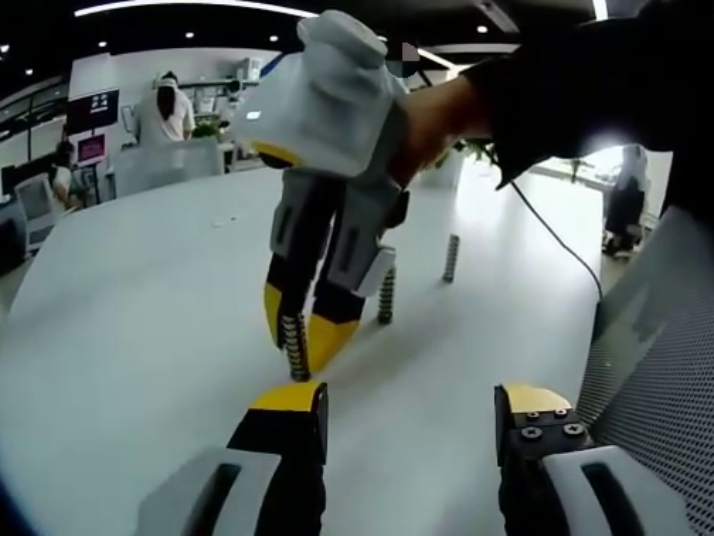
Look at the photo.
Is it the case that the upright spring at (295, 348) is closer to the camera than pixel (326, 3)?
yep
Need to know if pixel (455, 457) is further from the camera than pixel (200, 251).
nope
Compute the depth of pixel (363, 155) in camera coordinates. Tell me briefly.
Looks like 126 mm.
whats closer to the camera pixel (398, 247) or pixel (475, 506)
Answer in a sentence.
Pretty sure it's pixel (475, 506).
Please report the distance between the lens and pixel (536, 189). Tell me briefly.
Roughly 966 mm from the viewpoint.
